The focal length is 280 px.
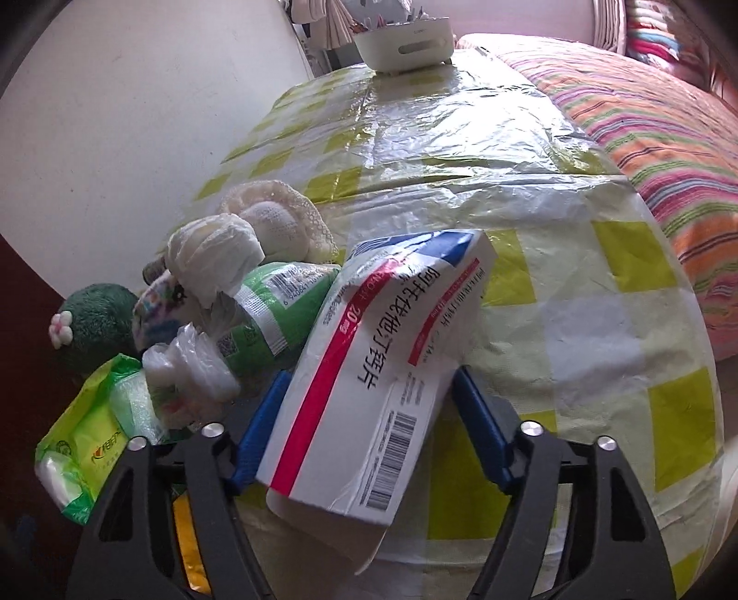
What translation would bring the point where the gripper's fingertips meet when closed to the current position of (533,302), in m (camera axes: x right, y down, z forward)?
(0.083, -0.036, 0.001)

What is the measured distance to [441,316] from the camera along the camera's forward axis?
0.342 ft

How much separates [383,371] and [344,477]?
36 millimetres

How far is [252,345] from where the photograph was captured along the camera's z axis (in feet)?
0.360

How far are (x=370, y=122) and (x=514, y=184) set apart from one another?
224 millimetres

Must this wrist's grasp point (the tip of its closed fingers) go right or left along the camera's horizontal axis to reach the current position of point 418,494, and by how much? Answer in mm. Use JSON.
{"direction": "right", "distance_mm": 18}

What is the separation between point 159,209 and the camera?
465mm

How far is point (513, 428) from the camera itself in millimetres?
73

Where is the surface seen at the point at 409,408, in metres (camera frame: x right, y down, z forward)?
(0.013, 0.035, 0.089)

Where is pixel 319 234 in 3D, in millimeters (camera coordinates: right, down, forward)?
(-33, -42, 173)

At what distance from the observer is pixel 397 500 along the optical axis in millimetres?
72

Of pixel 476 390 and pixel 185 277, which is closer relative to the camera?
pixel 476 390

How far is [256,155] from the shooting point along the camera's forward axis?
1.215 feet

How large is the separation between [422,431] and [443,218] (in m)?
0.140

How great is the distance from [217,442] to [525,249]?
0.174 meters

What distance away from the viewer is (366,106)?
35.9cm

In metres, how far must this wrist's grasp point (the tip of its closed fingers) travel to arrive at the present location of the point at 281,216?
0.109

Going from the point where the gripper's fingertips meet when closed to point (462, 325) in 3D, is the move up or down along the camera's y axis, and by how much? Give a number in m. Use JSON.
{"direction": "up", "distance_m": 0.027}

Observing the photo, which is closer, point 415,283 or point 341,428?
point 341,428

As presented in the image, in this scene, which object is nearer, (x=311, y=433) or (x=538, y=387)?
(x=311, y=433)

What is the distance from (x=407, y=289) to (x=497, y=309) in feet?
0.209

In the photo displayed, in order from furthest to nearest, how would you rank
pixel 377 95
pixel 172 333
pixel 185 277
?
1. pixel 377 95
2. pixel 172 333
3. pixel 185 277

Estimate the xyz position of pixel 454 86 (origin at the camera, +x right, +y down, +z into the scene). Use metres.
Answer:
(0.129, -0.338, 0.336)

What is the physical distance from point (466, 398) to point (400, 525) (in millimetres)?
63

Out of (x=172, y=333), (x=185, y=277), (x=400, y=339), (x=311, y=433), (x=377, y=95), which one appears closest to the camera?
(x=311, y=433)

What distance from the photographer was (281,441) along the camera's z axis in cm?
7.3

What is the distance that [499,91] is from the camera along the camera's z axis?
0.962 feet
